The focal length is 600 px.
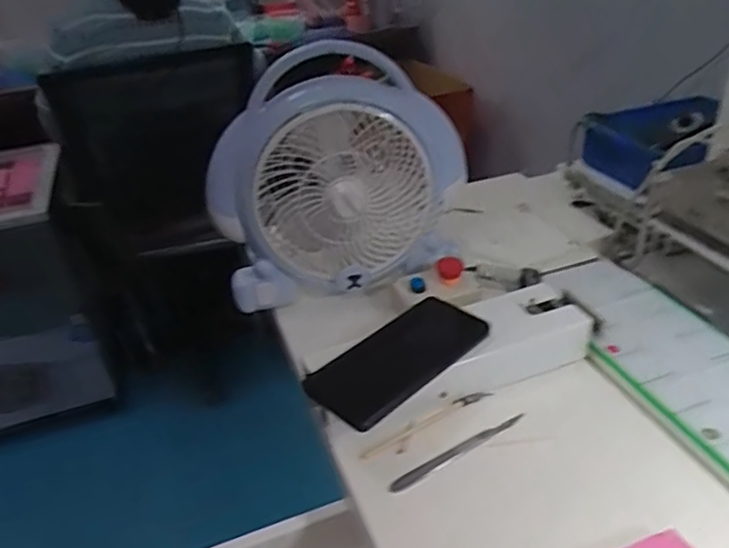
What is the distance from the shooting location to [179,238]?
146.1cm

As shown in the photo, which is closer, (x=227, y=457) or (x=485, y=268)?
(x=485, y=268)

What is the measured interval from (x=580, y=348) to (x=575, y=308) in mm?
38

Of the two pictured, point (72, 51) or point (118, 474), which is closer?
point (72, 51)

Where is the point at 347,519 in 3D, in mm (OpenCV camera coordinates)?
(-14, 205, 505)

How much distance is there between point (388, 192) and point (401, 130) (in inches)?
2.51

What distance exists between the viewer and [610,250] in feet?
2.534

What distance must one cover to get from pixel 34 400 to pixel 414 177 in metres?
1.313

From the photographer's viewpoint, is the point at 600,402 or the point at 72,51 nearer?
the point at 600,402

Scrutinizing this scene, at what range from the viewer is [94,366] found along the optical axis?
1.532 metres

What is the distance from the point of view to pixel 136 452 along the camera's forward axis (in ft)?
5.270

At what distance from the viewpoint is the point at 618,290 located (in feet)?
2.107

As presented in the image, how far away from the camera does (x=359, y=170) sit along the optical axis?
0.620m

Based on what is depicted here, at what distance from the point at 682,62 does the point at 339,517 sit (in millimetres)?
1319

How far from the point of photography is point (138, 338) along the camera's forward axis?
62.55 inches

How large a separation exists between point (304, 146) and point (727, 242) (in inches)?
16.64

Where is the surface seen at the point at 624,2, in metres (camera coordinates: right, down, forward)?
(0.554, -0.578, 1.284)

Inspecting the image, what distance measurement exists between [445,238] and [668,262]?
0.267 metres

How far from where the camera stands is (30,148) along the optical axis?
1677 millimetres

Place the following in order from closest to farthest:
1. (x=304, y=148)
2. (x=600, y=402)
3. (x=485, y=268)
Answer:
(x=600, y=402) < (x=304, y=148) < (x=485, y=268)

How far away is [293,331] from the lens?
69.9cm

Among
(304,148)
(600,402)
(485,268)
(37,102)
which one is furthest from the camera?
(37,102)

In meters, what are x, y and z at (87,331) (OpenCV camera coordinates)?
(-0.673, 0.139, 1.468)
